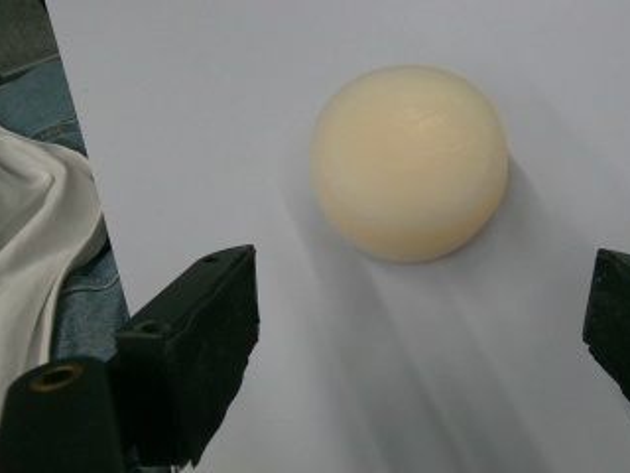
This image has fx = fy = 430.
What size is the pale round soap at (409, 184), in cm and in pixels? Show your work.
Actual size ≈ 6.4 cm
Edges: (409, 66), (409, 261)
Size in the image = 261 - 66 = 195 px
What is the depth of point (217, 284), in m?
0.074
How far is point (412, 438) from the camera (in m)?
0.132
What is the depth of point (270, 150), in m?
0.176
